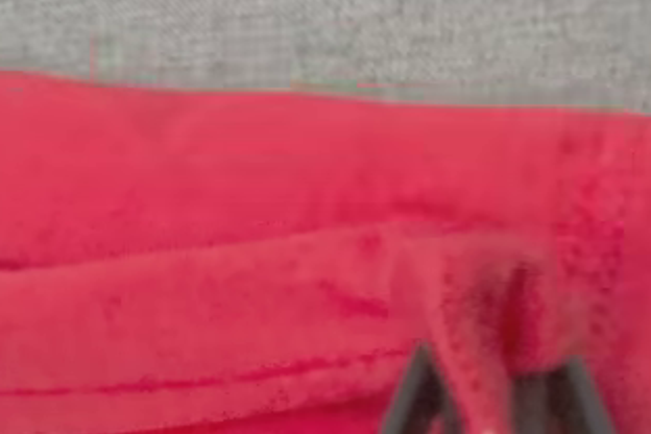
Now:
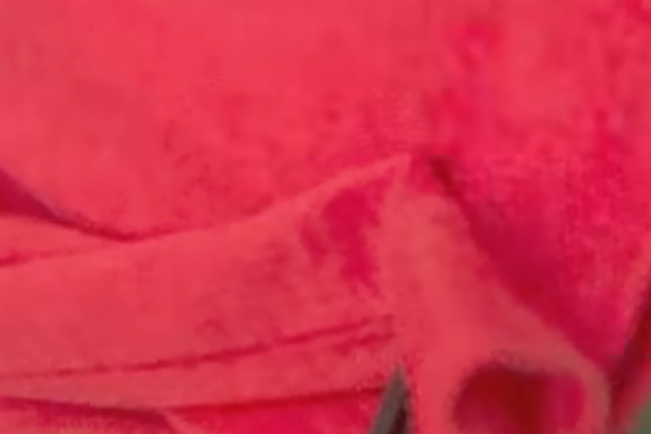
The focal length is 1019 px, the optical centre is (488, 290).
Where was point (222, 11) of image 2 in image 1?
[173, 236]
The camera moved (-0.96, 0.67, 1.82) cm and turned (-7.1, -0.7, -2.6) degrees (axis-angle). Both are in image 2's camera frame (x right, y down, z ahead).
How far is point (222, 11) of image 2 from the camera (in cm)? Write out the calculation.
Same point in image 1: (173, 236)
Lens distortion: small
Without the rotation = (173, 236) rotated by (7.1, 0.7, 2.6) degrees = (188, 94)
Disparity in y = 94 - 11 = 83 px
Pixels from centre = 94 - 290 = -196 px
Depth = (focal length × move down - pixels from centre × move ahead) / disparity = (1019 × 0.67 - (-196) × 1.82) / 83 = (682.73 - (-356.72)) / 83 = 1039.45 / 83 = 12.5 cm
